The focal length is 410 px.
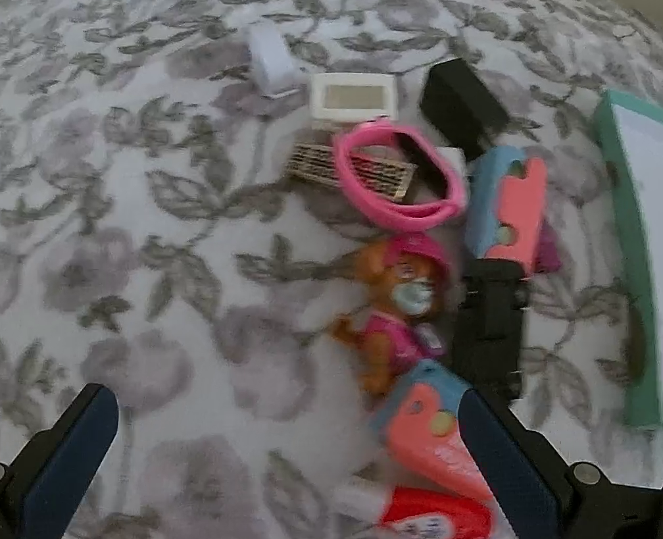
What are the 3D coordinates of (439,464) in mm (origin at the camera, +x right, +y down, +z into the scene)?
(45, 77, 145)

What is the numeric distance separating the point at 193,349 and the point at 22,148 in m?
0.25

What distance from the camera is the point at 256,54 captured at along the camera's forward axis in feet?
0.79

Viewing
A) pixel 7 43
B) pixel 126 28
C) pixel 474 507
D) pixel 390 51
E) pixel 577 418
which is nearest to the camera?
pixel 474 507

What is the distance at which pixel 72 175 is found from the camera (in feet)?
0.80

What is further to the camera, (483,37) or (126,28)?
(126,28)

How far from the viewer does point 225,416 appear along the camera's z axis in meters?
0.18

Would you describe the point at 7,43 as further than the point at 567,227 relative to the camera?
Yes

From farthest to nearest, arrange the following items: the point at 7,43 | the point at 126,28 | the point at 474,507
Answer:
the point at 7,43 > the point at 126,28 > the point at 474,507

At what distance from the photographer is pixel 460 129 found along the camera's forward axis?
0.733 feet

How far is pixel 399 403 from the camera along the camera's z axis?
0.15m

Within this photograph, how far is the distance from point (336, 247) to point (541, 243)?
11.5cm

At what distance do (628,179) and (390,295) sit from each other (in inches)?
7.00

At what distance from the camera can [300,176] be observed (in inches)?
8.59

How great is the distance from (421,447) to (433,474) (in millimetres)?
16

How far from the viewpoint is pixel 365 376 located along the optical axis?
172 millimetres

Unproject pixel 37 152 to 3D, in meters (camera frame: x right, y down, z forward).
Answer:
(-0.236, -0.097, 0.255)

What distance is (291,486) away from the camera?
169 mm

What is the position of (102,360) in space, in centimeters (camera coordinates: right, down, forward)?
(-12.4, 5.1, 19.2)

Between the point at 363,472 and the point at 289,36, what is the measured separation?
0.30 metres

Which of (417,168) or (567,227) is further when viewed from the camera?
(567,227)

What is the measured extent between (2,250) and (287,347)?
0.22 m

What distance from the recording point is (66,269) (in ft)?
0.70
